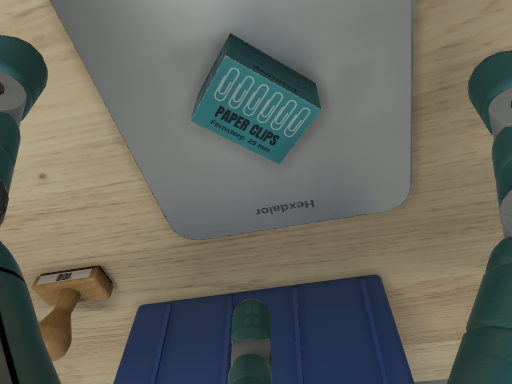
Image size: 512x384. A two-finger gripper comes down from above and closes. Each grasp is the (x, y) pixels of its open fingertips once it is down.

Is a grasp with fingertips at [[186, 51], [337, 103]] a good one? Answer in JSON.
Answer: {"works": true}

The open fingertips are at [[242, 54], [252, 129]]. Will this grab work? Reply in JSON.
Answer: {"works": false, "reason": "too_narrow"}

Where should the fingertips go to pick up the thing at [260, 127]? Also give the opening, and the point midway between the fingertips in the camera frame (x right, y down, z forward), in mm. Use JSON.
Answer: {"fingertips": [[178, 52], [324, 130]], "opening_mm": 89, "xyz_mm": [0, -52, 211]}

